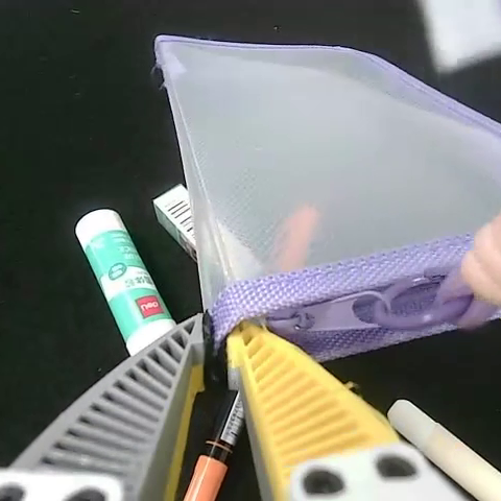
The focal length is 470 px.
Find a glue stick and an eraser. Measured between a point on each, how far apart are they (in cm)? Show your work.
Glue stick: pixel (125, 273), depth ≈ 18.7 cm
Eraser: pixel (176, 212), depth ≈ 20.6 cm
Offset in the image plane ≈ 3.0 cm
Depth offset = 20.6 - 18.7 = 1.9 cm
Total distance = √(offset in the image plane² + depth offset²) = √(3.0² + 1.9²) = 3.6 cm
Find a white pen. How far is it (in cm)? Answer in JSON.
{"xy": [451, 450], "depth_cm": 17.2}
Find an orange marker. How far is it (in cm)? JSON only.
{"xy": [209, 463], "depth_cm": 16.4}
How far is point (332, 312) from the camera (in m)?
0.129
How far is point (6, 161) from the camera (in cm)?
24.7
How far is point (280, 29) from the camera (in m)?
0.319
